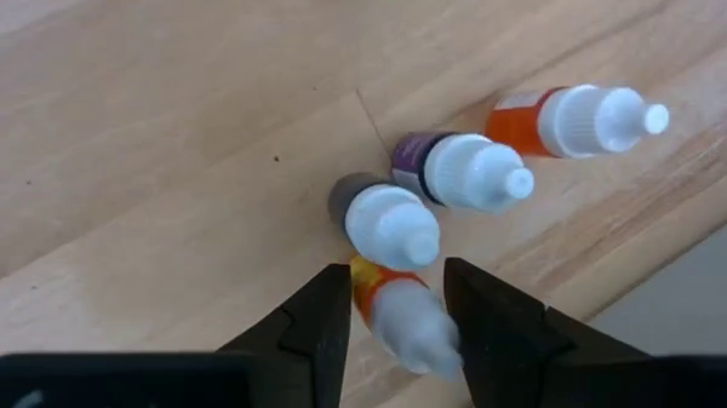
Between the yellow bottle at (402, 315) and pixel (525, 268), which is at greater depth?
It would be pixel (525, 268).
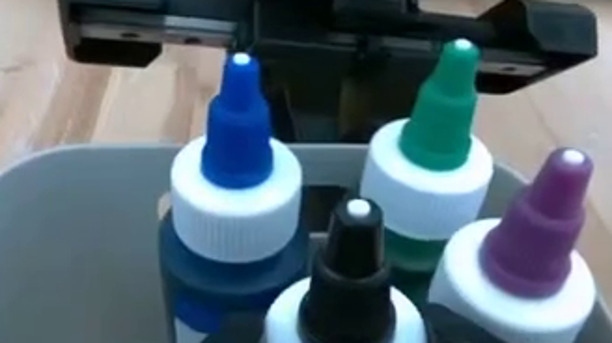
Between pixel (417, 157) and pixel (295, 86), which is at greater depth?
It would be pixel (295, 86).
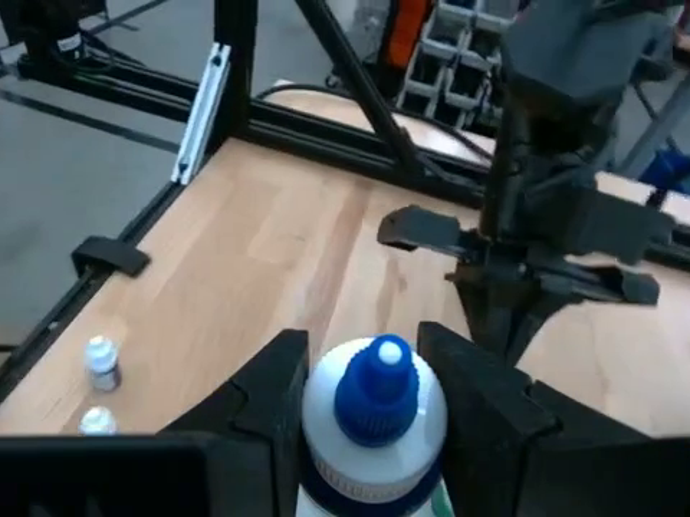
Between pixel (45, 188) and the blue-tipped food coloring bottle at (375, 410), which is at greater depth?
It would be pixel (45, 188).
